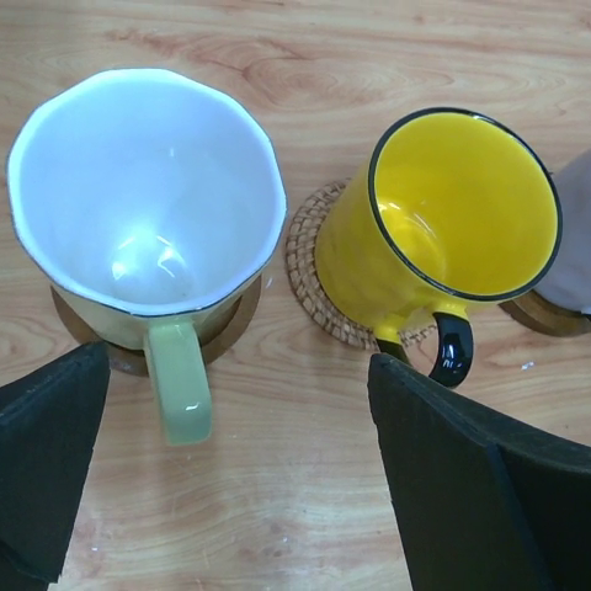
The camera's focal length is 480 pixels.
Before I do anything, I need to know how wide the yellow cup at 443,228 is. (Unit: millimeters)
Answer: Roughly 81 mm.
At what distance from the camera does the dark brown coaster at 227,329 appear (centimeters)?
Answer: Roughly 25.5 cm.
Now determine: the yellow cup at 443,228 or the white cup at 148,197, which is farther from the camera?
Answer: The yellow cup.
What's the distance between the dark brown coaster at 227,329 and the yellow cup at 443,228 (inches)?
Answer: Roughly 5.3 in.
